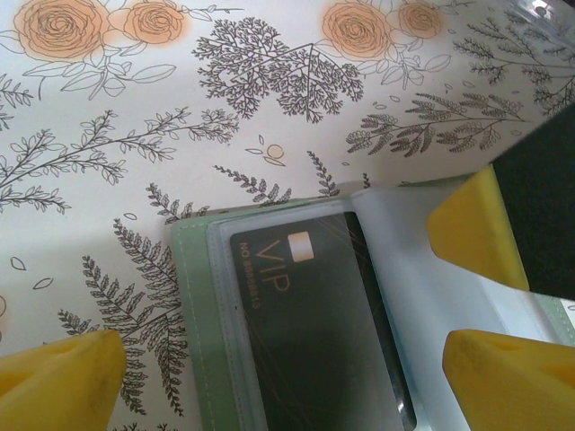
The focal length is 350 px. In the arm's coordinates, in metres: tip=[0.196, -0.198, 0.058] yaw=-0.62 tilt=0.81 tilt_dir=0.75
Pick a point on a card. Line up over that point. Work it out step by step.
Card: pixel (314, 341)
Going straight down, the gripper lands at: (277, 342)
Gap right in the image ≈ 0.014 m
Gap up in the image ≈ 0.000 m
Image right, in the arm's axes = (cos(yaw), sin(yaw)) = (cos(-0.62), sin(-0.62)) = (0.814, -0.581)
Image up, in the arm's axes = (-sin(yaw), cos(yaw)) = (0.581, 0.814)
Move = gap right × image right + gap up × image up = 0.014 × (0.814, -0.581) + 0.000 × (0.581, 0.814) = (0.011, -0.008) m
New position = tip + move = (0.196, -0.198) + (0.011, -0.008) = (0.207, -0.206) m
Length of the move = √(0.011² + (-0.008)²) = 0.014 m
Already lined up (within 0.02 m)? 0.014 < 0.02, so yes
